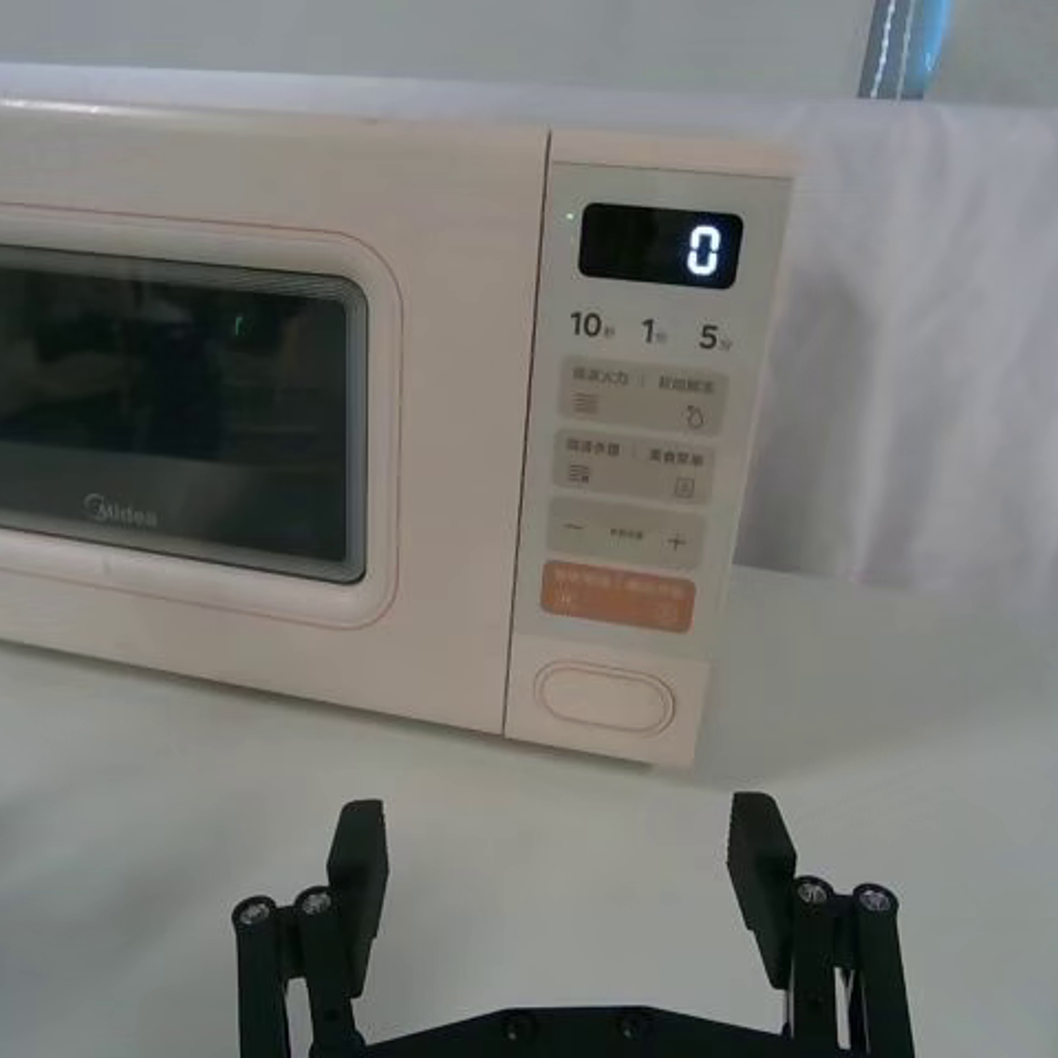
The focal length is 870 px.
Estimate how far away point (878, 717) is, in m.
0.432
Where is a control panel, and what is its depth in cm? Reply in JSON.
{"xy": [640, 441], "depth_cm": 31.2}
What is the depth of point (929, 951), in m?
0.301
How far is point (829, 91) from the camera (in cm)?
70.7
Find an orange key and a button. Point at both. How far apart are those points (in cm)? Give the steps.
Orange key: at (618, 598), depth ≈ 33.6 cm
Button: at (605, 697), depth ≈ 35.4 cm
Offset in the image plane ≈ 4.2 cm
Depth offset = 35.4 - 33.6 = 1.8 cm
Straight-line distance = sqrt(offset in the image plane^2 + depth offset^2) = sqrt(4.2^2 + 1.8^2) = 4.6 cm
